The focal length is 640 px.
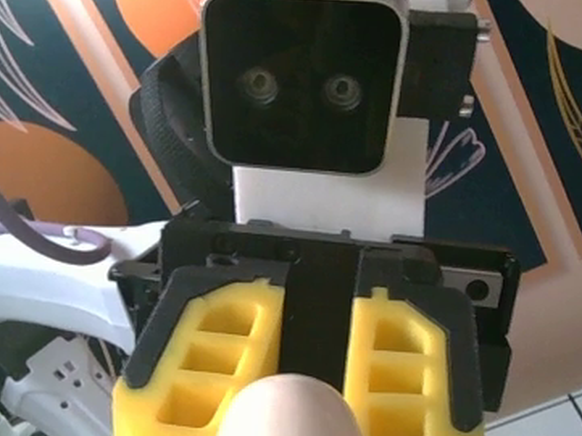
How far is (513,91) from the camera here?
662 millimetres

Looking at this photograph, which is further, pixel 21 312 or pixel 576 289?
pixel 576 289

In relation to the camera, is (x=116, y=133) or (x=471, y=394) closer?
(x=471, y=394)

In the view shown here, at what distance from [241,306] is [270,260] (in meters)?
0.028

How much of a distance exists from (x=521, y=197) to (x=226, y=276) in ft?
1.974

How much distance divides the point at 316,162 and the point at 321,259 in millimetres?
25

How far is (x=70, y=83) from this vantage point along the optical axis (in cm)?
69.6

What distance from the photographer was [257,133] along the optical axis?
0.148 meters

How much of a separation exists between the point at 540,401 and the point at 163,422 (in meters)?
0.643

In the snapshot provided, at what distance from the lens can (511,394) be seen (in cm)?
72.8

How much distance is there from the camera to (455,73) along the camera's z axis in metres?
0.145

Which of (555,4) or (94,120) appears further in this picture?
(94,120)

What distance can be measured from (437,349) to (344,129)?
0.170 ft

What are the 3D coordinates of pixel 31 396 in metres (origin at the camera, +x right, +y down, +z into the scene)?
(-0.181, 0.124, 0.430)

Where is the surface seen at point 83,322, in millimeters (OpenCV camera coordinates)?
(-124, 62, 372)

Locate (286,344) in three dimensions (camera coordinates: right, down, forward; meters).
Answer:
(-0.001, 0.033, 0.165)

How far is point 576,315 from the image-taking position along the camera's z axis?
0.705 m

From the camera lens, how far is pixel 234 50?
13.6 centimetres

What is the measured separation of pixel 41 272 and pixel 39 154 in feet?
1.288

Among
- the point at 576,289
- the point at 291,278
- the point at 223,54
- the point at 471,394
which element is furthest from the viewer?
the point at 576,289

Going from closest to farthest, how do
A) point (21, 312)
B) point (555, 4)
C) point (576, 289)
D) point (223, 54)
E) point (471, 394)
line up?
point (471, 394)
point (223, 54)
point (21, 312)
point (555, 4)
point (576, 289)

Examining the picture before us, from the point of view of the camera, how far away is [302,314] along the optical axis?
0.163 meters

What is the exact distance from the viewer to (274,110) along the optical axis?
14.3cm
